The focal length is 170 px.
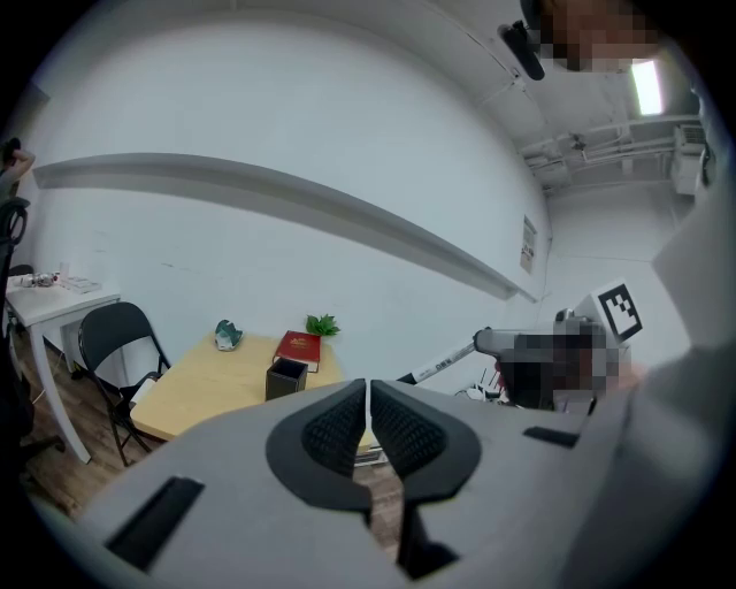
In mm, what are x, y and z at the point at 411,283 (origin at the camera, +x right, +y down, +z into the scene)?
(263, -72, 1088)

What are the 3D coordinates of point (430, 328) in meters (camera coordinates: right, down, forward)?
(0.442, 0.244, 1.210)

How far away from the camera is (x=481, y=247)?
3.643 ft

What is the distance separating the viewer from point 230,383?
418mm

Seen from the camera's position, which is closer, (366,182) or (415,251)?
(366,182)

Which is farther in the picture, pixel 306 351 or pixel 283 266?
pixel 283 266

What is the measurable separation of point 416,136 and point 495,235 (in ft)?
3.073

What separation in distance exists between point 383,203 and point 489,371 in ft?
6.615

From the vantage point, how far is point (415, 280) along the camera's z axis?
1.098 meters

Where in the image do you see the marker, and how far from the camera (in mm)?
(443,364), 196 mm

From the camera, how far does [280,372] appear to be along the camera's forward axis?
1.456 ft

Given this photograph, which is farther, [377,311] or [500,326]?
[500,326]

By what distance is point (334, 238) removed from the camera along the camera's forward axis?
0.871 meters

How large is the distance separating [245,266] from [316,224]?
16.11 inches

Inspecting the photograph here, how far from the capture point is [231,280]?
71.4cm

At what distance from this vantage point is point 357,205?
80.4 cm

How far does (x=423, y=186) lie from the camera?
2.829 feet

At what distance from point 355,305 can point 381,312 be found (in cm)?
16.7
